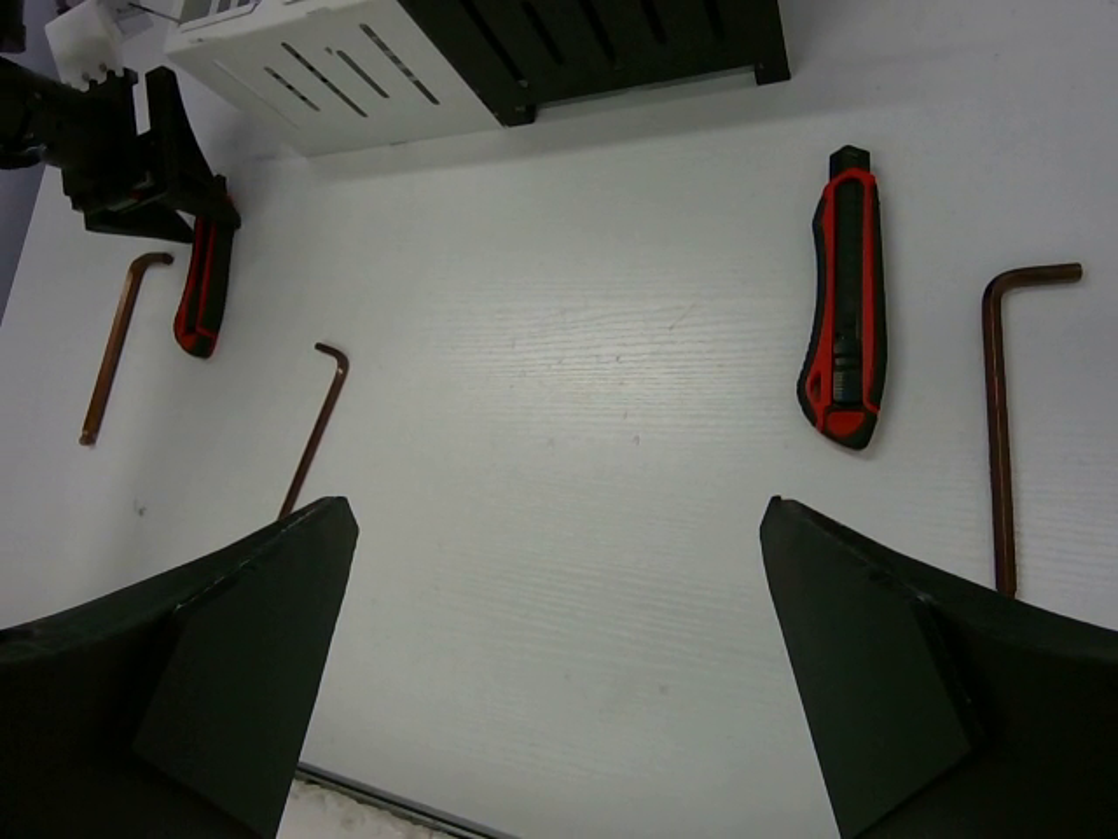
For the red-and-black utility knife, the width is 3.2 cm.
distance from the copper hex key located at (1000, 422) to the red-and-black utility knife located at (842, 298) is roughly 9.1 cm
